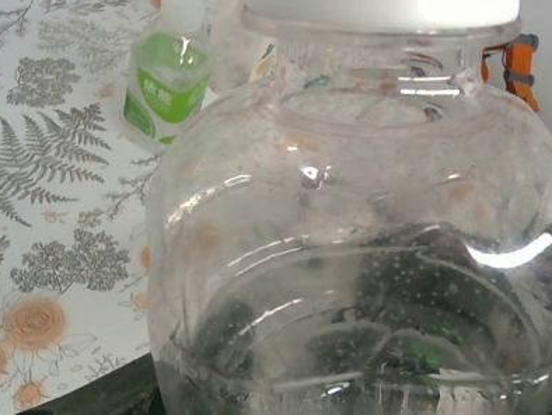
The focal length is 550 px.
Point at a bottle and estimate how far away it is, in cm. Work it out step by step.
Pixel: (170, 70)
Endpoints: (130, 62), (209, 74)
Size in pixels = √((209 − 130)² + (74 − 62)²) = 80 px
Actual size ≈ 6.3 cm
Distance from the camera = focal length × actual size ÷ size in pixels = 550 × 6.3 ÷ 80 = 43.3 cm
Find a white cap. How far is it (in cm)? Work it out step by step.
Pixel: (182, 7)
Endpoints: (160, 9), (205, 9)
Size in pixels = 205 − 160 = 45 px
Actual size ≈ 3.3 cm
Distance from the camera = focal length × actual size ÷ size in pixels = 550 × 3.3 ÷ 45 = 40.3 cm
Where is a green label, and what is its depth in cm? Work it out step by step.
Pixel: (135, 112)
Endpoints: (124, 103), (154, 129)
Size in pixels = √((154 − 124)² + (129 − 103)²) = 40 px
Actual size ≈ 3.5 cm
Distance from the camera = focal length × actual size ÷ size in pixels = 550 × 3.5 ÷ 40 = 48.1 cm
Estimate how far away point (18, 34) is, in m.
0.521
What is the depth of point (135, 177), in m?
0.501
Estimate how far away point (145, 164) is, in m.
0.511
